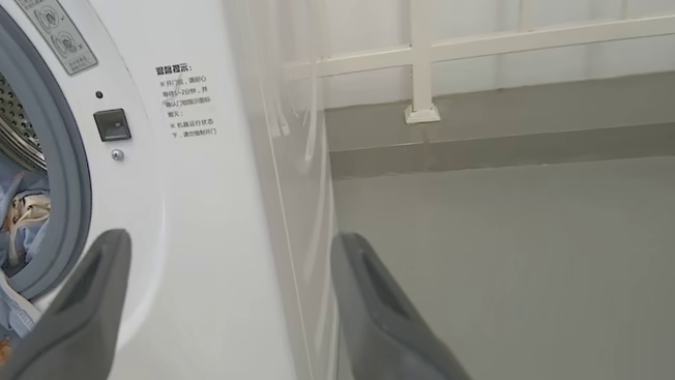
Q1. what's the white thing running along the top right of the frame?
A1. a white railing

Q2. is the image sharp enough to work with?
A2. Mostly, though it's a bit soft and the small printed text is hard to read.

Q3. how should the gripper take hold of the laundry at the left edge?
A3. pinch a loose fold, pull gently

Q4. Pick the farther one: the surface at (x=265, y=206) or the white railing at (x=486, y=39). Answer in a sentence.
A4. The white railing at (x=486, y=39) sits farther back.

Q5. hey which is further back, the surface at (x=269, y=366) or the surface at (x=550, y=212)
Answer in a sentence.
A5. The surface at (x=550, y=212) is further.

